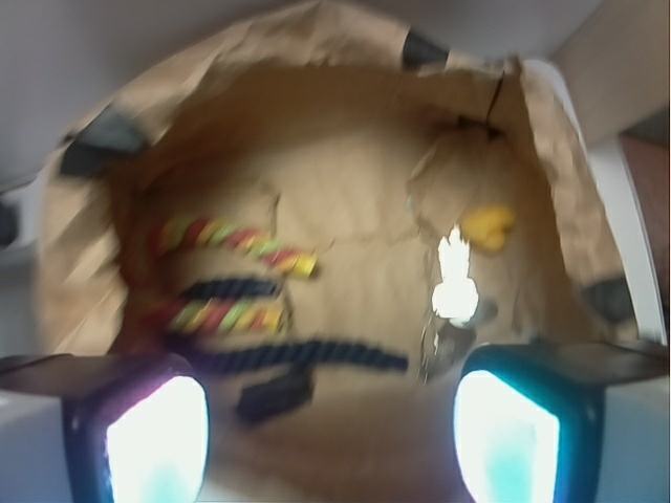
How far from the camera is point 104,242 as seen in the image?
0.470 ft

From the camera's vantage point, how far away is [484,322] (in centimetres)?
23.4

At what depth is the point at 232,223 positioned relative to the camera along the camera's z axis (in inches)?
9.29

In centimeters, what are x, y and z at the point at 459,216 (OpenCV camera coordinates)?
(9.9, -2.8, 24.2)

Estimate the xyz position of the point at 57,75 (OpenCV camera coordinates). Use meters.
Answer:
(-0.145, -0.100, 0.176)

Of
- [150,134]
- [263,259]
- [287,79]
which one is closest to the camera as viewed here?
[150,134]

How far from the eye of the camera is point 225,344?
227 millimetres

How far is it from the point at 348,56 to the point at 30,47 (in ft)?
0.524

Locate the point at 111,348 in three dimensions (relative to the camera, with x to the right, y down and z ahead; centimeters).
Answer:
(-8.0, 3.5, 12.9)

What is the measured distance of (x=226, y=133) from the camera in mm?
233

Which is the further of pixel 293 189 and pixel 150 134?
pixel 293 189

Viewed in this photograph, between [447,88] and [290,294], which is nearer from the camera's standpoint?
[447,88]

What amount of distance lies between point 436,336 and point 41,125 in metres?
0.301

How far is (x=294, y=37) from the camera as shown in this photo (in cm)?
16.1

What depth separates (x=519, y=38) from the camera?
0.741ft

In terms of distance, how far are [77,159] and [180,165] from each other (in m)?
0.100

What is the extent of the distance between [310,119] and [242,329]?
14.9 cm

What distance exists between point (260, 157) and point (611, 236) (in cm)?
20.6

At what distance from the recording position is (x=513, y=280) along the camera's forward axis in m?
0.234

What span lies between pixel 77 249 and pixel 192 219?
3.92 inches

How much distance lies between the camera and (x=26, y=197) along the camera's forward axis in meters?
0.260

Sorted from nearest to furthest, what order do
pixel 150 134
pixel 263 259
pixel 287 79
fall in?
pixel 150 134 < pixel 287 79 < pixel 263 259

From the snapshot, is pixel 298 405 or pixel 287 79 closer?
pixel 287 79
